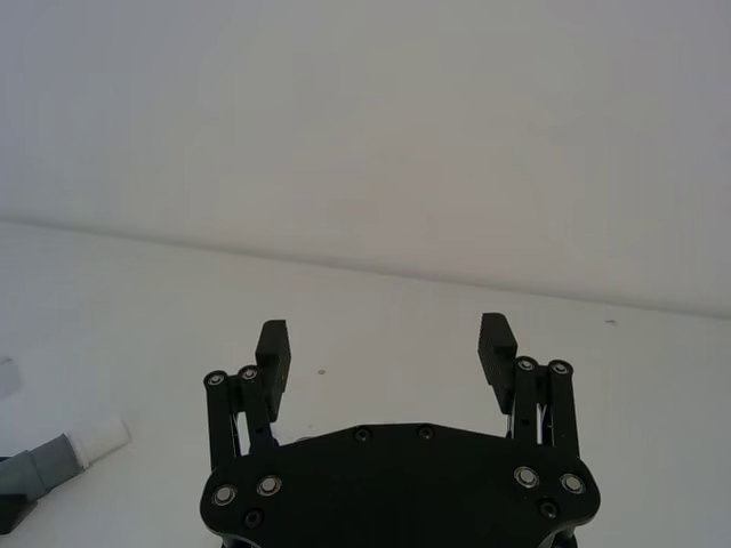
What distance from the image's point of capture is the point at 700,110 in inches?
15.21

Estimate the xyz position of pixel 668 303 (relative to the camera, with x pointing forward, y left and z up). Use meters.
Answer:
(0.476, -0.322, -0.032)

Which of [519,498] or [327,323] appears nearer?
[519,498]

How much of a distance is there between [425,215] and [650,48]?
24.2 cm

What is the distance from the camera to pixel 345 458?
0.111m

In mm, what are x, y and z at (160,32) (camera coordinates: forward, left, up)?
(437, 204, 237)

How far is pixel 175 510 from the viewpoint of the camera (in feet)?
0.872

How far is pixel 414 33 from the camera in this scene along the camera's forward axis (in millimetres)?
395

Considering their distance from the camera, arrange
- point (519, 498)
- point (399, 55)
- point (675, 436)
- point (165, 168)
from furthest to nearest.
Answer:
1. point (165, 168)
2. point (399, 55)
3. point (675, 436)
4. point (519, 498)

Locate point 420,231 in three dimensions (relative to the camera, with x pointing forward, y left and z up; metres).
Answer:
(0.493, -0.058, 0.047)

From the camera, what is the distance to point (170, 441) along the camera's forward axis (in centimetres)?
30.6

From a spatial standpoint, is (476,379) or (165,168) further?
(165,168)

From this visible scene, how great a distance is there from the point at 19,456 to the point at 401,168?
1.240 feet

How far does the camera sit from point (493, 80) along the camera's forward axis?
403mm

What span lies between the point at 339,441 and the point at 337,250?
0.417m

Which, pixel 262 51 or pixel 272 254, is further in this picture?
pixel 272 254

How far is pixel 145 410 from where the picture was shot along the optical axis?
326 millimetres

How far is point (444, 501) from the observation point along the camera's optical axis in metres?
0.100

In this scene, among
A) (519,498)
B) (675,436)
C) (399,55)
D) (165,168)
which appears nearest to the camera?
(519,498)

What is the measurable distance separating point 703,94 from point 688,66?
0.028 meters

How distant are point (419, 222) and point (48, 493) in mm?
383

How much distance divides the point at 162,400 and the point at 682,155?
0.491 metres

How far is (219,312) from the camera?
42.6cm
